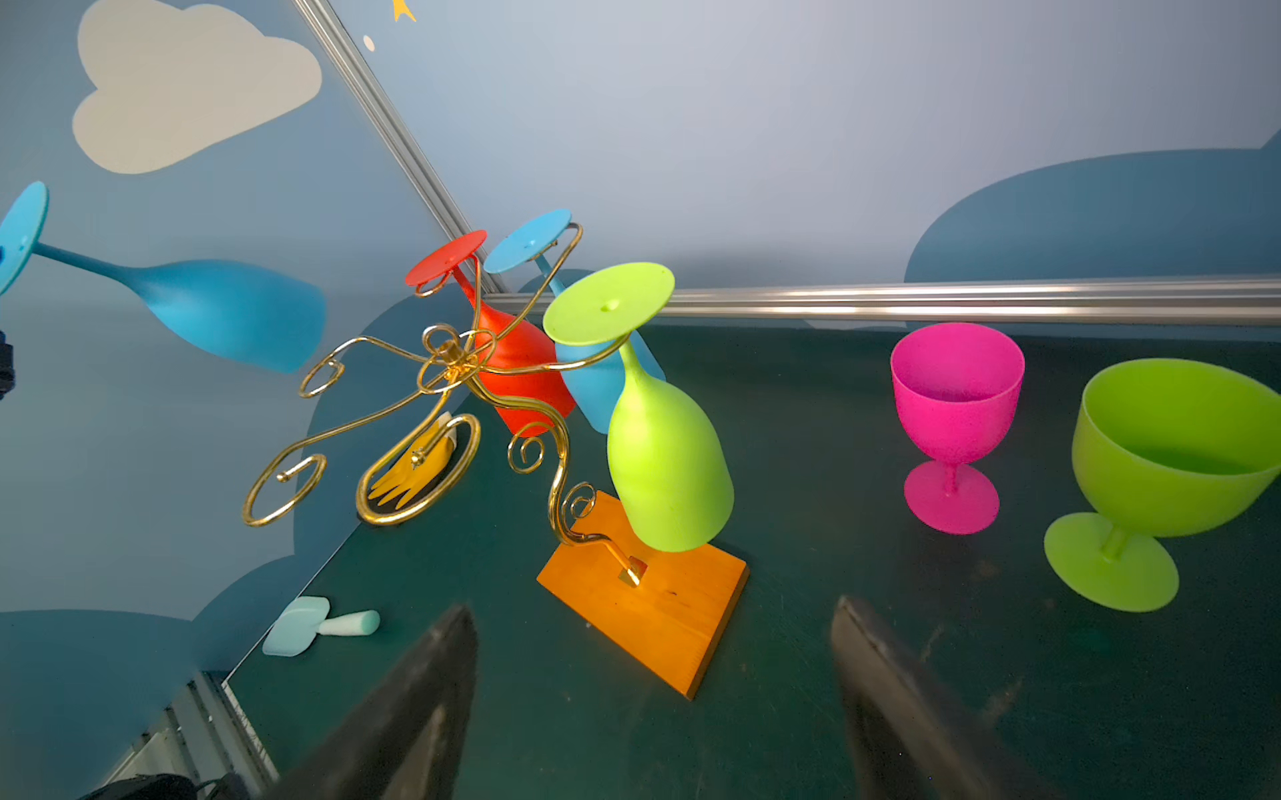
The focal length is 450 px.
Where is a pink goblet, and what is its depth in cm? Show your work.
Location: (954, 362)
Opposite edges: (928, 525), (964, 323)
Apparent size = √((964 − 928)² + (525 − 323)²) = 205 px
True size ≈ 18.2 cm
Depth = focal length × true size / apparent size = 450 × 18.2 / 205 = 40.0 cm
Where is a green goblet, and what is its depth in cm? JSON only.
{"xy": [1176, 443], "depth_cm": 28.9}
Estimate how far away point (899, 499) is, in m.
0.446
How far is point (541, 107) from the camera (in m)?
0.635
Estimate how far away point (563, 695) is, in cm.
43.4
